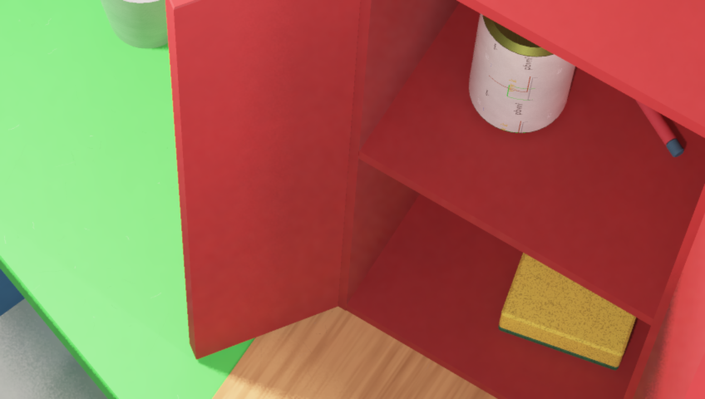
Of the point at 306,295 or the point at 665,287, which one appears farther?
the point at 306,295

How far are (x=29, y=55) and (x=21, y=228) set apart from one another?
0.482ft

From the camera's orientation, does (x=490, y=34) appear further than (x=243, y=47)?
Yes

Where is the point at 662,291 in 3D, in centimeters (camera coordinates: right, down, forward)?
(19.9, 5.9, 173.7)

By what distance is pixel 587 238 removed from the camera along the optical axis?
1.750m

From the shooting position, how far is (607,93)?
1792 millimetres

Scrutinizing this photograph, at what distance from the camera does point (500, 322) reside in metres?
2.009

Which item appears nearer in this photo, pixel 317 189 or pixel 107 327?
pixel 317 189

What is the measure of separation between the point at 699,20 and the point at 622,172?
0.283 metres

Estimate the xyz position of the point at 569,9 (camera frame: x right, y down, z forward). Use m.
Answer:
(0.120, -0.106, 1.499)

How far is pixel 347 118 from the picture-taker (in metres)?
1.724

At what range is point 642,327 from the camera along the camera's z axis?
79.83 inches

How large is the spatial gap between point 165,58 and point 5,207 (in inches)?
6.90

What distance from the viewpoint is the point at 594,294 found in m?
2.000

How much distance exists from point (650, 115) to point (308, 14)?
0.312 m

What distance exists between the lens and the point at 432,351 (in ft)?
6.611

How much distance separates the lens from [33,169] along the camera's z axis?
81.81 inches
